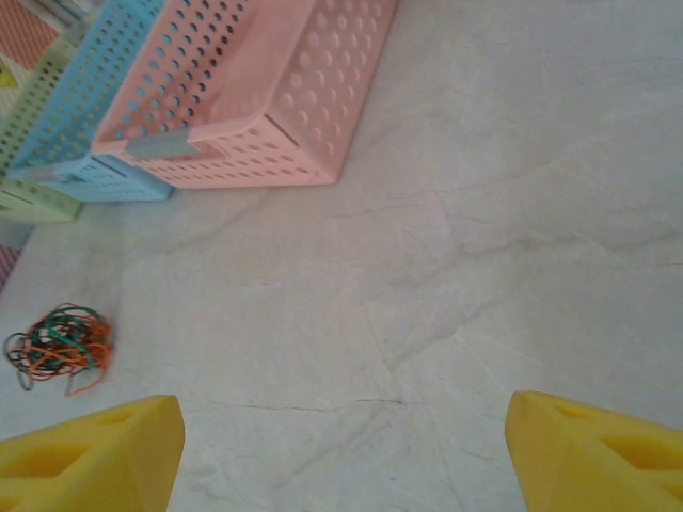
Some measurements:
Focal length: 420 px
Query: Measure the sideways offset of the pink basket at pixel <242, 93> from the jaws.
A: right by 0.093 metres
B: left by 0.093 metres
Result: B
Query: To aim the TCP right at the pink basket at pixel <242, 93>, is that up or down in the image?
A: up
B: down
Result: A
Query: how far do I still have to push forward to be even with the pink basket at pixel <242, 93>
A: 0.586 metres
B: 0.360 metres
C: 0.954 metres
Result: B
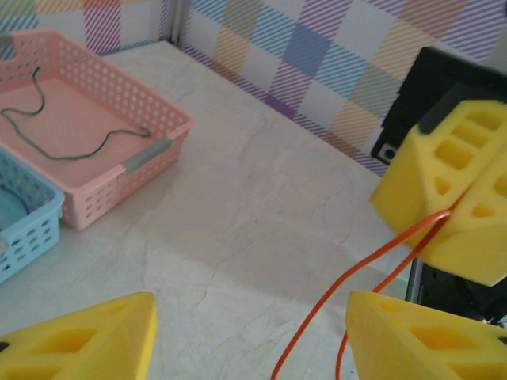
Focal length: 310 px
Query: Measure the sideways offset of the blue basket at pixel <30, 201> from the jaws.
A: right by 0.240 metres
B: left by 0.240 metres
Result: B
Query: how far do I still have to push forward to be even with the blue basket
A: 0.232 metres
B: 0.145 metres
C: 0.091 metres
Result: A
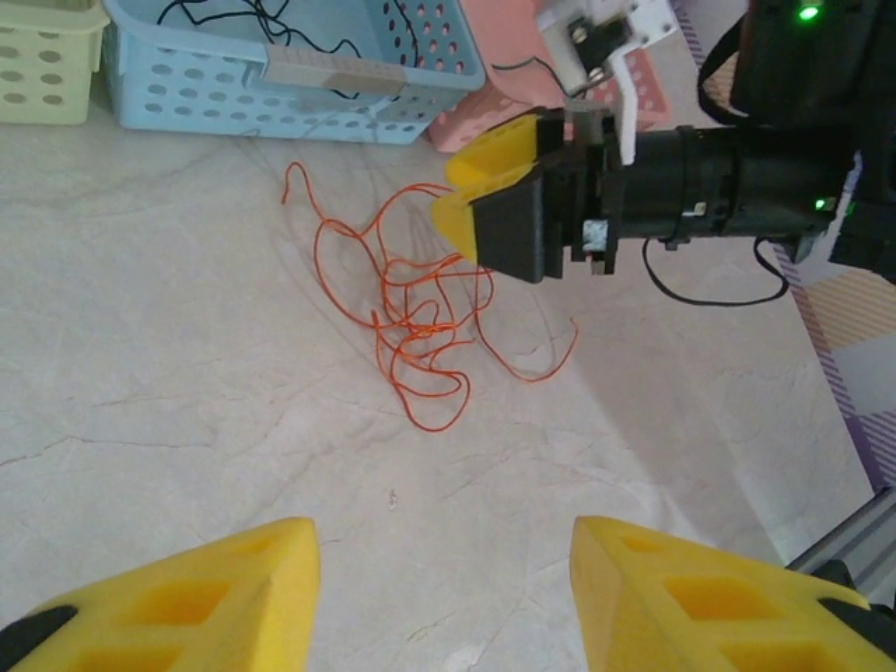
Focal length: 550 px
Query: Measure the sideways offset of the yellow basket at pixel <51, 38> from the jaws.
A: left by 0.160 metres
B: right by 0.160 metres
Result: A
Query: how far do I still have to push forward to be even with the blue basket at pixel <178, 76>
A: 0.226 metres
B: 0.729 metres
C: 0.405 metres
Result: A
